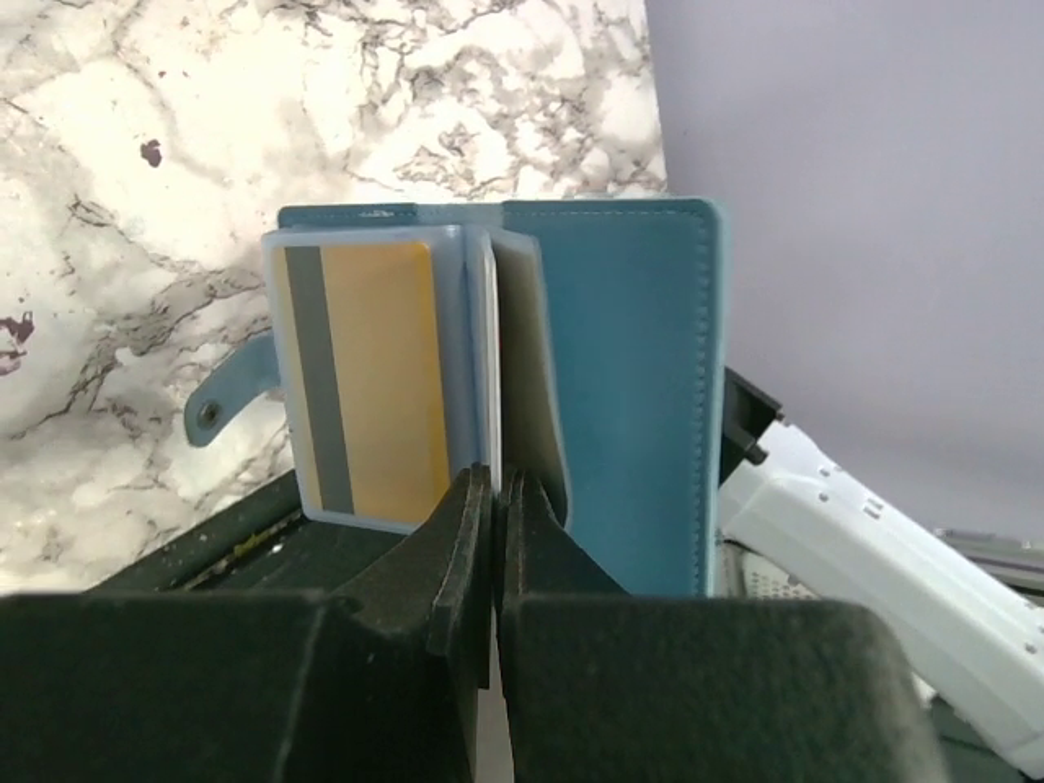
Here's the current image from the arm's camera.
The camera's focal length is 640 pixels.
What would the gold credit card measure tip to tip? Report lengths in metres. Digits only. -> 0.070
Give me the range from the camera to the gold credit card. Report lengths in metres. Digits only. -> 0.150
